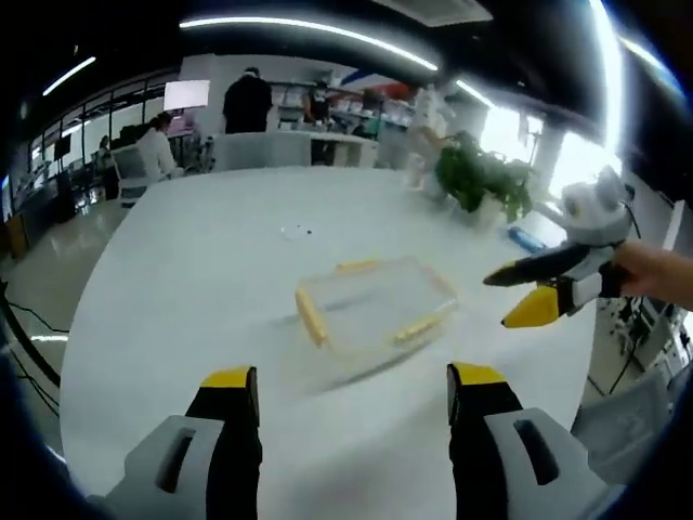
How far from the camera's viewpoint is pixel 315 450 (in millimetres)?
151

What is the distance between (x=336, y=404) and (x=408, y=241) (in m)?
0.387

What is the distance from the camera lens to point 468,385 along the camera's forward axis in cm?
7.6

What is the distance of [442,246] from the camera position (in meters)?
0.514

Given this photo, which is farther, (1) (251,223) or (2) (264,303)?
(1) (251,223)

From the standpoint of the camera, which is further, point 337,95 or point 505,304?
point 337,95

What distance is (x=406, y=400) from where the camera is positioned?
20.8 cm

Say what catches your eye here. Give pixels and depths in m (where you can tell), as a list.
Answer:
- potted green plant (482, 179): 0.593 m
- white table (217, 271): 0.319 m
- clear plastic food container (375, 309)

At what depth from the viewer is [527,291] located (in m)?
0.417

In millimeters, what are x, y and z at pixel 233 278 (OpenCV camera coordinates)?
(-182, 29, 314)

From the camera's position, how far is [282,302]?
0.974 ft

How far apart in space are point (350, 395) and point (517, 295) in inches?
16.08

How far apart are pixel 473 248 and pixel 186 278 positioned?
24.71 inches

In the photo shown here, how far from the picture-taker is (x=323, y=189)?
2.345 feet

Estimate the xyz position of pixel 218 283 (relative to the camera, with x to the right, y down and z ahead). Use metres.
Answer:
(-0.201, 0.035, 0.299)

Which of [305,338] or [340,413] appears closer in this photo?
[340,413]

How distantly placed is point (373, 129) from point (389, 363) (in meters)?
4.369

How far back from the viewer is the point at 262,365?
0.216 meters
